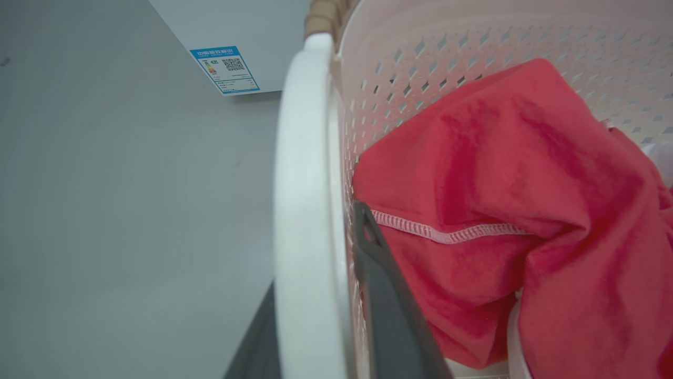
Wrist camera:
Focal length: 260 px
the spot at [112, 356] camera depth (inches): 13.8
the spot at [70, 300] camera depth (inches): 14.6
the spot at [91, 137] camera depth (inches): 13.7
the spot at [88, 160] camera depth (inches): 13.8
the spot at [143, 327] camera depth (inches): 14.2
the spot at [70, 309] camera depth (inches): 14.5
